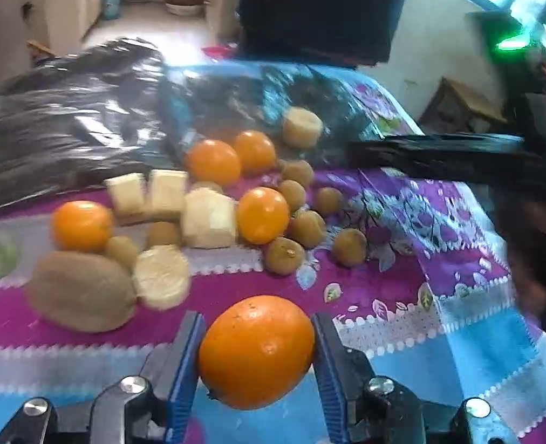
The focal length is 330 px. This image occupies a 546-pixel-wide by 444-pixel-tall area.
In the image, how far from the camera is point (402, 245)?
254 mm

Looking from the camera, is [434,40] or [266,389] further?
[434,40]

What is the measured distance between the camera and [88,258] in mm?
169

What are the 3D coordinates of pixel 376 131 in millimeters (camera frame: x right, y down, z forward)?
(115, -101, 348)

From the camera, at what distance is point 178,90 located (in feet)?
0.951

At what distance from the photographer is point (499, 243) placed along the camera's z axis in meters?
0.318

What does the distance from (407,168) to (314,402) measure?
15.1cm

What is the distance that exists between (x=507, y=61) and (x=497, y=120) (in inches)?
60.28

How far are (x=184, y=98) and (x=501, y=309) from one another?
0.365 meters

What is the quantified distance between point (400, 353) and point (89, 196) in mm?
262

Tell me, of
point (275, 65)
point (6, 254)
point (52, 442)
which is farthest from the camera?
point (275, 65)

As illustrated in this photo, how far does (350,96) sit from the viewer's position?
379 mm

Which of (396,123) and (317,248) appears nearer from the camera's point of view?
(317,248)

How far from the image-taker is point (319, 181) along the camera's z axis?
291 millimetres

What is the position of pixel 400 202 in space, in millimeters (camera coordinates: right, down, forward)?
(122, -20, 299)

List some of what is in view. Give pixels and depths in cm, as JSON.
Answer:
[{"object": "orange", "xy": [256, 351], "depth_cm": 9.7}]

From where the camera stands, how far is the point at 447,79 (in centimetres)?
135.9

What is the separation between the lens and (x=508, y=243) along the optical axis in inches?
7.08
